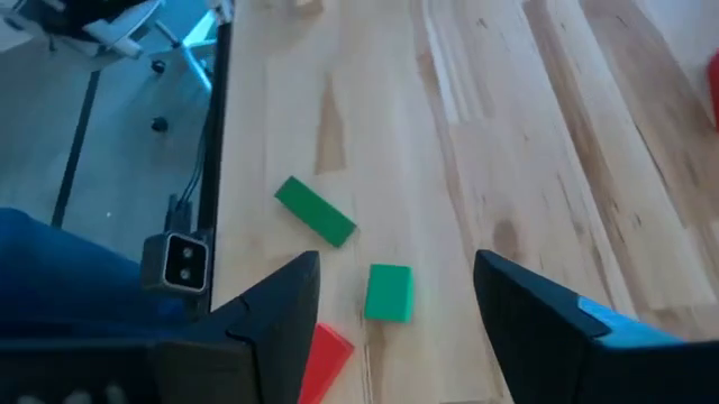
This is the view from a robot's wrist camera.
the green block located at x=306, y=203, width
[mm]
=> 24 millimetres
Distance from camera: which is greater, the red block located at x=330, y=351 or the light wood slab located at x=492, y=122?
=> the light wood slab
